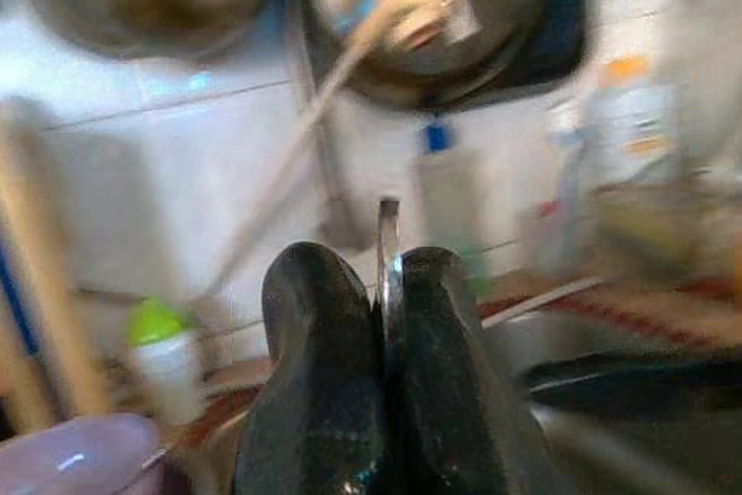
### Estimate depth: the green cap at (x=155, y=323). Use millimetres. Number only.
481

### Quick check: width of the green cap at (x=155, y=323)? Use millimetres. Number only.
40

